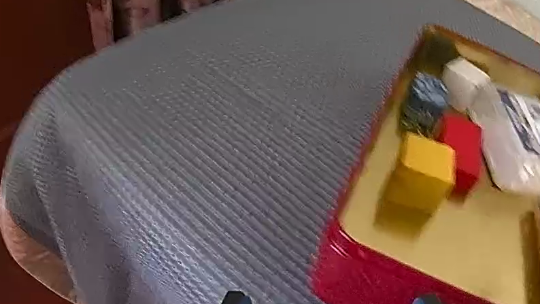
[request] The yellow block at pixel x=423, y=178 width? Give it in centimeters.
[reply] The real-world width of the yellow block at pixel x=423, y=178 is close to 3.5 centimeters.
[request] how far apart the red block at pixel x=460, y=132 and the yellow block at pixel x=423, y=178
Give it in centimeters.
[reply] The distance from the red block at pixel x=460, y=132 to the yellow block at pixel x=423, y=178 is 7.4 centimeters.
[request] How far is the red block at pixel x=460, y=132 from where the picture was taken? Give it in centimeters.
[reply] Looking through the camera, the red block at pixel x=460, y=132 is about 28.1 centimeters away.
